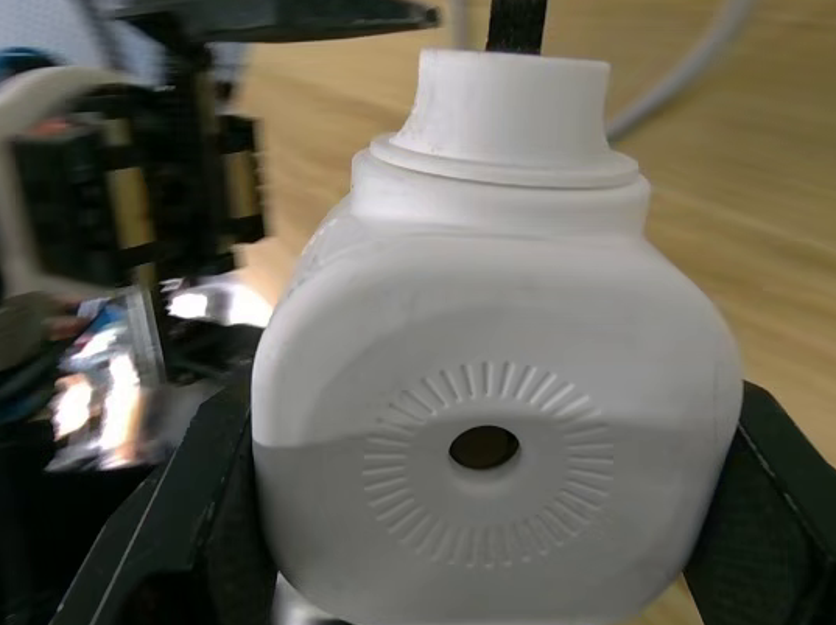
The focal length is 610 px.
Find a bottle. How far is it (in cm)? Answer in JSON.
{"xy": [498, 389], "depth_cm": 6.8}
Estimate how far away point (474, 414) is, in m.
0.070
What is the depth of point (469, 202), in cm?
6.6
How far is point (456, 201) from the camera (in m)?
0.066
